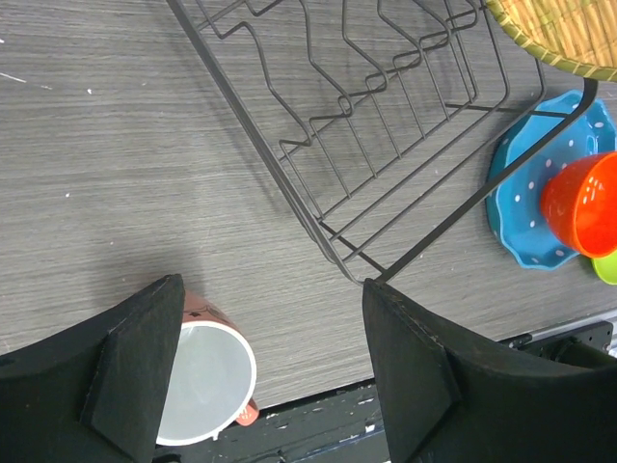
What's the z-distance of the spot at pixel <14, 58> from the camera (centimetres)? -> The spot at pixel <14, 58> sits 24.9 cm from the camera.
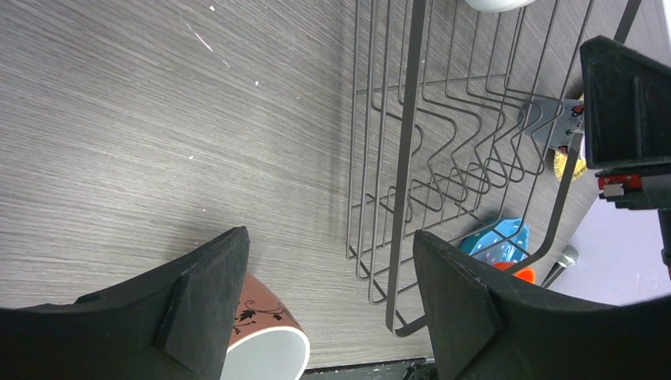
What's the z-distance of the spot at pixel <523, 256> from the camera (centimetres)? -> The spot at pixel <523, 256> sits 60.6 cm from the camera.
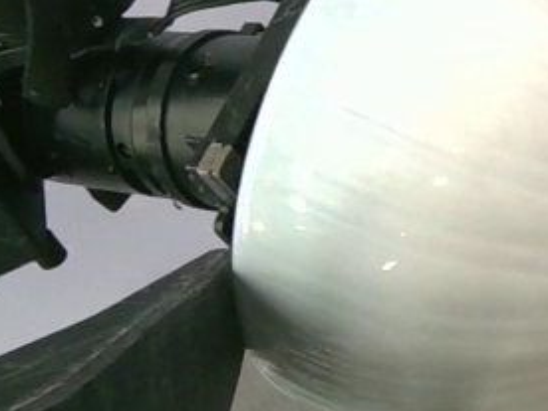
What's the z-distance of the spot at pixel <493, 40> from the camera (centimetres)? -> The spot at pixel <493, 40> sits 11.8 cm from the camera.
